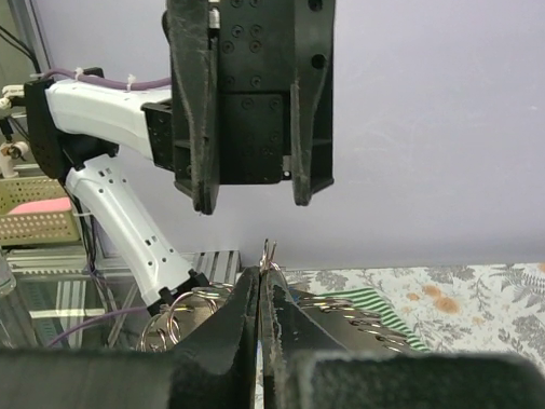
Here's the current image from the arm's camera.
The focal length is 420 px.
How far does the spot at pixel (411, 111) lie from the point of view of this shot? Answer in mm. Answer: 741 mm
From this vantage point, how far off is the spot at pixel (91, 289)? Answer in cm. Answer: 80 cm
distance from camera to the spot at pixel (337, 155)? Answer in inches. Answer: 31 in
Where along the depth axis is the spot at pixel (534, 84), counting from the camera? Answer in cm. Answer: 72 cm
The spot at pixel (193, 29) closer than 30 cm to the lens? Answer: yes
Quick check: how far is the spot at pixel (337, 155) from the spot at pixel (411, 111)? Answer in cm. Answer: 15 cm
